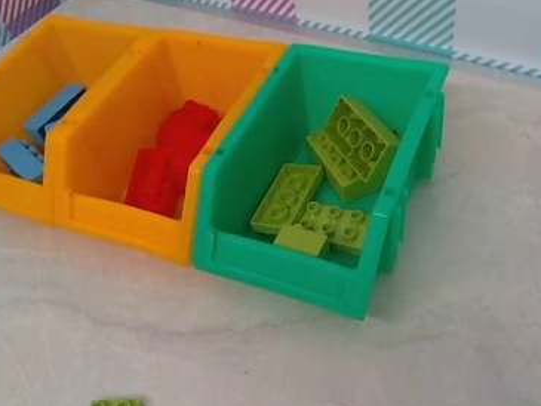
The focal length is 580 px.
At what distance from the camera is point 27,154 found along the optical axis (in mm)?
486

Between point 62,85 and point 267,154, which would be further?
point 62,85

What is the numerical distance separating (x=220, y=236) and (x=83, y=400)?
5.35 inches

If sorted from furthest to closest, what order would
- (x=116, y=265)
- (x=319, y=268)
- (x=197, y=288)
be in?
(x=116, y=265) → (x=197, y=288) → (x=319, y=268)

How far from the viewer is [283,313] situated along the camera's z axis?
0.38m

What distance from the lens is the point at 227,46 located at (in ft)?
1.53

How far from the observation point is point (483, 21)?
1.708 feet

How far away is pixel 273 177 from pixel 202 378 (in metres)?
0.16

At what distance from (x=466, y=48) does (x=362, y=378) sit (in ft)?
1.14

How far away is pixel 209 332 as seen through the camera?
14.99 inches

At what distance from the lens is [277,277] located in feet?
1.18

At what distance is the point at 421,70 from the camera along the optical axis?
0.40 m

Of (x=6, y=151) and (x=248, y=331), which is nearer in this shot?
(x=248, y=331)

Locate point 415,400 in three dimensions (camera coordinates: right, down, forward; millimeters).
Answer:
(84, 114, 325)

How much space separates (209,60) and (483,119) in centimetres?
22.6

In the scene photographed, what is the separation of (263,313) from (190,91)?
22.6 cm

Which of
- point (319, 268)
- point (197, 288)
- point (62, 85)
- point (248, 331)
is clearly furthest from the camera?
point (62, 85)

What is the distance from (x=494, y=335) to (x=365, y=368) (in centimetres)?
8.1

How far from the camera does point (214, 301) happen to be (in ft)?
1.30

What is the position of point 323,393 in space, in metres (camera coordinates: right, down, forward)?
(0.032, 0.114, 0.338)

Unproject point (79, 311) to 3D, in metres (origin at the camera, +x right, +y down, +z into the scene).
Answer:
(-0.136, 0.078, 0.411)

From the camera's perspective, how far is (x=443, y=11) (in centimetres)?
53.6

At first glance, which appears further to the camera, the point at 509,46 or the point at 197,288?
the point at 509,46
